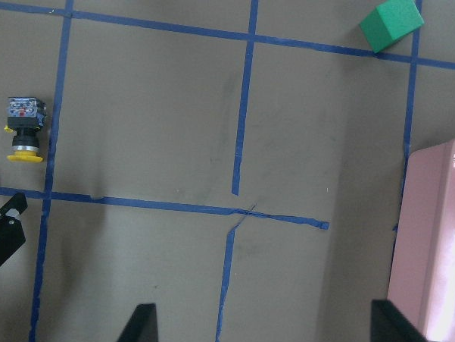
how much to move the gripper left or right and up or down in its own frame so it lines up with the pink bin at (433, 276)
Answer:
8.5in right, 3.0in down
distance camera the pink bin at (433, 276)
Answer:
15.9in
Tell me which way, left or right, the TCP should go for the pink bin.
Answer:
right
